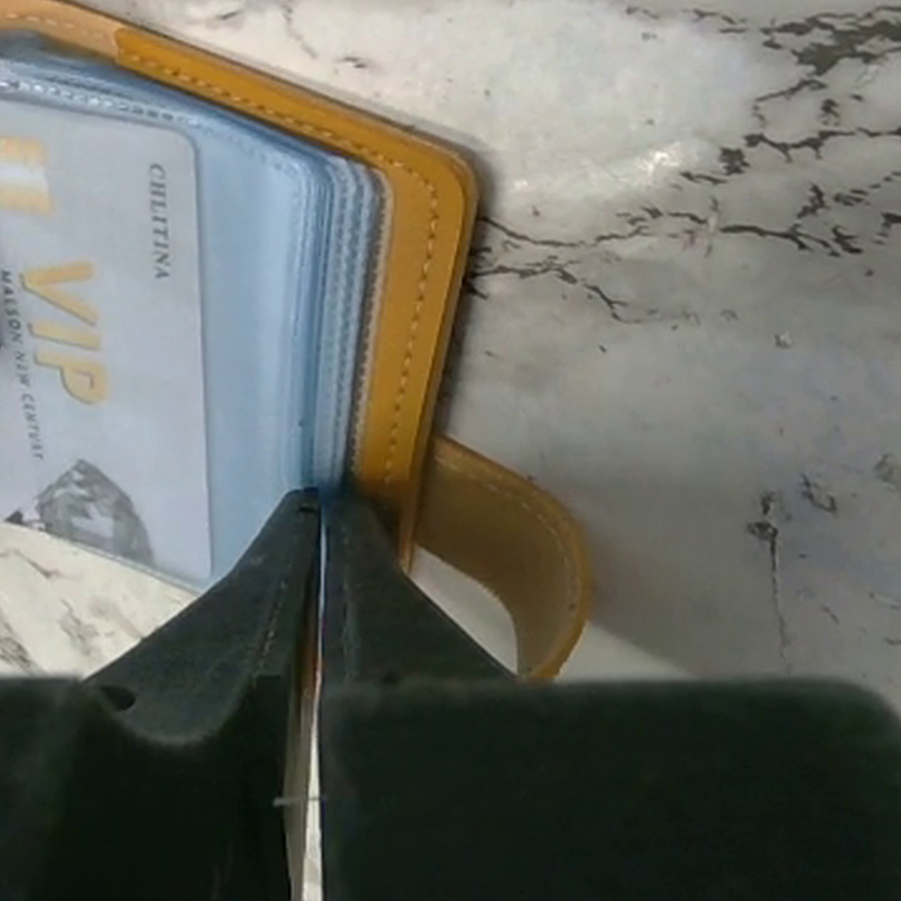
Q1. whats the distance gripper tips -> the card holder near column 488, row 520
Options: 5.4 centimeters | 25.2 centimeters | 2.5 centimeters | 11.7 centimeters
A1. 2.5 centimeters

